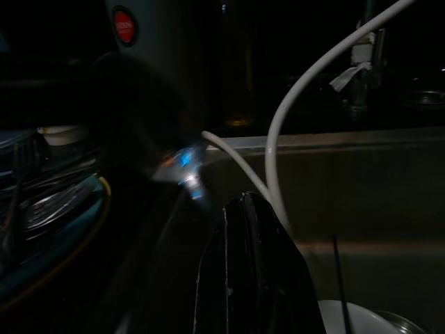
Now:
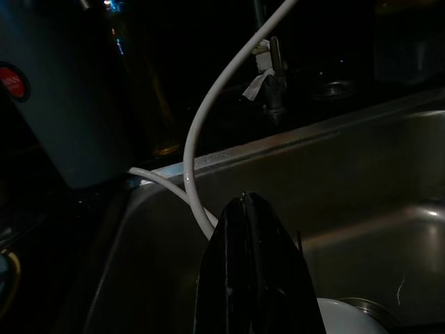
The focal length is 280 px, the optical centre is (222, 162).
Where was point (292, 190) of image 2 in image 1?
[353, 191]
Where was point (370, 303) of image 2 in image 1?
[411, 325]
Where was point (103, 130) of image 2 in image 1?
[189, 89]
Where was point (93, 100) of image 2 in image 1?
[187, 59]
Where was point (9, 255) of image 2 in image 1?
[100, 178]
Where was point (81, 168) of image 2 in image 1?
[161, 120]
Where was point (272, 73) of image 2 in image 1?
[369, 67]
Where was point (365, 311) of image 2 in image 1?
[403, 330]
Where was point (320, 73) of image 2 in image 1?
[415, 78]
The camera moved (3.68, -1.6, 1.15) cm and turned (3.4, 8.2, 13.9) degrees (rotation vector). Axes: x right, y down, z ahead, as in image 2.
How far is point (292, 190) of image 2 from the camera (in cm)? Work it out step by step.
In image 1: (353, 191)
Lens distortion: small
Corrected for the turn = (353, 191) rotated by (-3.4, -8.2, -13.9) degrees = (313, 180)
Parallax in x = 313 - 292 = 21 px
Pixels from centre = 313 - 222 = 91 px
Depth = (focal length · move right - pixels from centre · move ahead) / parallax = (280 · 3.68 - 91 · 1.15) / 21 = (1030.4 - 104.65) / 21 = 925.75 / 21 = 44.1 cm
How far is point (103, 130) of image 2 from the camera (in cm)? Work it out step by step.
In image 1: (189, 89)
Lens distortion: small
Corrected for the turn = (189, 89) rotated by (-3.4, -8.2, -13.9) degrees = (133, 119)
Parallax in x = 133 - 103 = 30 px
Pixels from centre = 133 - 222 = -89 px
Depth = (focal length · move right - pixels from centre · move ahead) / parallax = (280 · 3.68 - (-89) · 1.15) / 30 = (1030.4 - (-102.35)) / 30 = 1132.75 / 30 = 37.8 cm
